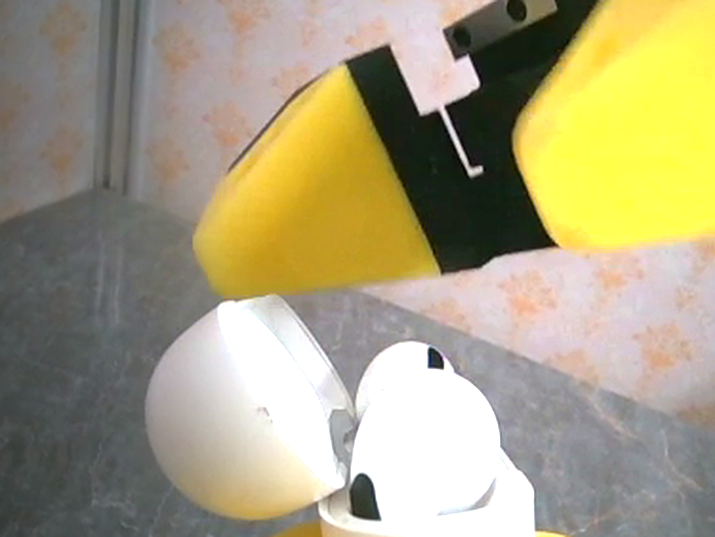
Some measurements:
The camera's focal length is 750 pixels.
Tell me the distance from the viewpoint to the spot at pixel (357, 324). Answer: about 27.4 in
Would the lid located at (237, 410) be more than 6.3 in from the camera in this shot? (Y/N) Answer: N
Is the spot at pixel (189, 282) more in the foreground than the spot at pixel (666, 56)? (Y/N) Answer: N
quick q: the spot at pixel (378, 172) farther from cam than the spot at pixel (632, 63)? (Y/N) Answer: Y
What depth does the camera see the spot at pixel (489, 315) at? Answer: about 30.1 in
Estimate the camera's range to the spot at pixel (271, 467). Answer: about 2.6 in
